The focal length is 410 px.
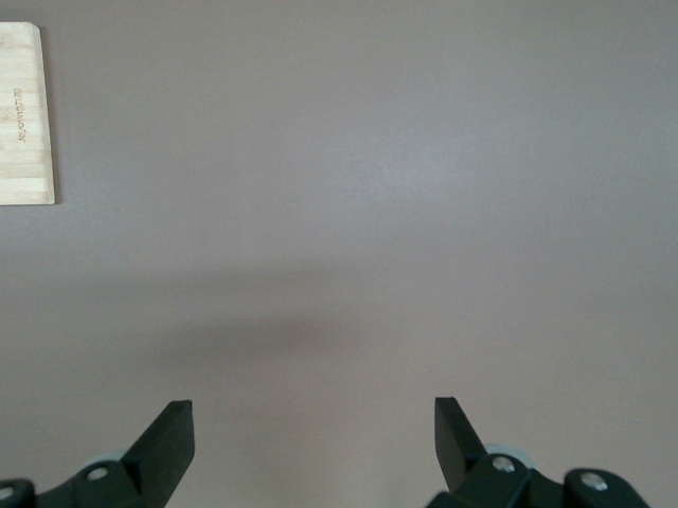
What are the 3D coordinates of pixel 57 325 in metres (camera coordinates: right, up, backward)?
(-0.415, -0.102, -0.593)

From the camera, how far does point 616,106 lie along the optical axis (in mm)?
560

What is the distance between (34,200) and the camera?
1.845 ft

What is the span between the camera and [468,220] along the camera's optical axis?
22.73 inches

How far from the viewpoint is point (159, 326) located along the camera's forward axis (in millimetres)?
593

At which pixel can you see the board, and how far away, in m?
(22, 116), 0.550 m

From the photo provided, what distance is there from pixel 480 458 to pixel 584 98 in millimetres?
601

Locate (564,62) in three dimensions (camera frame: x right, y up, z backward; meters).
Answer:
(0.304, 0.264, -0.554)

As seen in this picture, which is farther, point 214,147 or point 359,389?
point 359,389

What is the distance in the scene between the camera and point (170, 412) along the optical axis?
13.8cm

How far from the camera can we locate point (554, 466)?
615mm

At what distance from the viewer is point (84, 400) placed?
0.605 metres

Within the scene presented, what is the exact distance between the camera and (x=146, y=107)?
56.1 centimetres

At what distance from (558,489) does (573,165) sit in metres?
0.571

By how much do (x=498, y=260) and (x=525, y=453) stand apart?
11.73 inches

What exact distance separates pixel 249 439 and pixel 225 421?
4.6 centimetres

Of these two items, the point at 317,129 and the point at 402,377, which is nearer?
the point at 317,129
